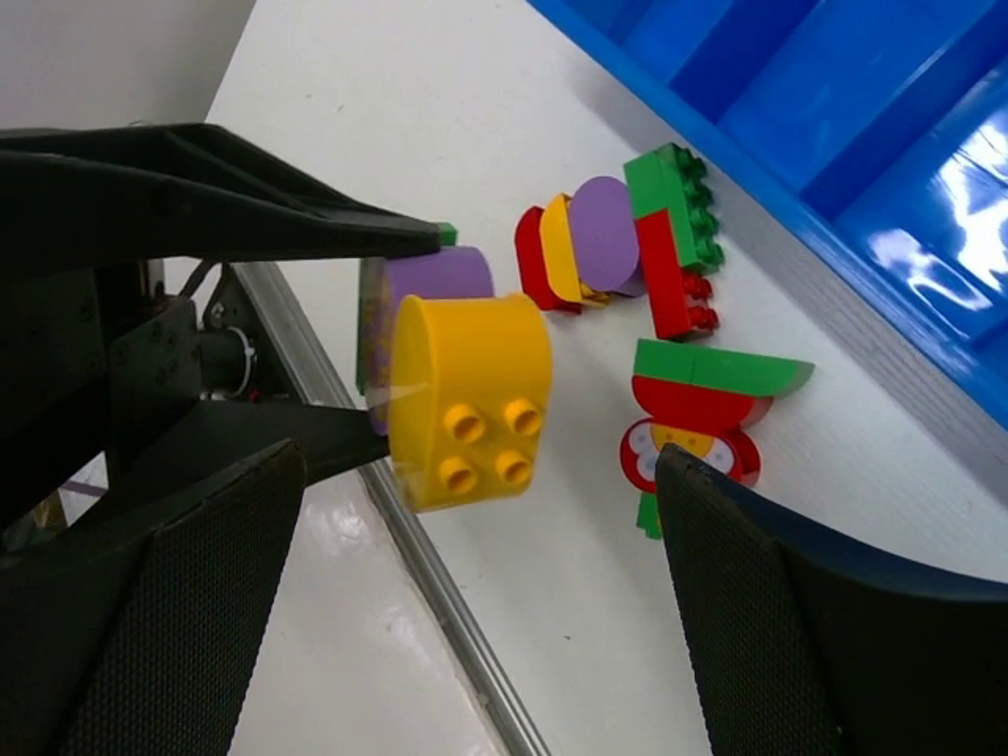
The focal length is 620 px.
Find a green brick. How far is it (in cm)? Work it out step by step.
Pixel: (663, 363)
Edge pixels: (635, 355), (694, 365)
Apparent span = √((694 - 635)² + (365 - 355)²) = 60 px
Real span ≈ 3.1 cm
Depth = focal length × real span / apparent span = 620 × 3.1 / 60 = 32.0 cm
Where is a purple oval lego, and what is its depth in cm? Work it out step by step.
Pixel: (604, 235)
Edge pixels: (593, 178), (614, 291)
Apparent span = √((614 - 593)² + (291 - 178)²) = 115 px
Real span ≈ 6.4 cm
Depth = focal length × real span / apparent span = 620 × 6.4 / 115 = 34.5 cm
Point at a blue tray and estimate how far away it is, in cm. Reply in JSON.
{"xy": [911, 174], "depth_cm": 26.6}
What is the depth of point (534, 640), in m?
0.395
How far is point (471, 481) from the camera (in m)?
0.160
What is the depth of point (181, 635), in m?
0.094
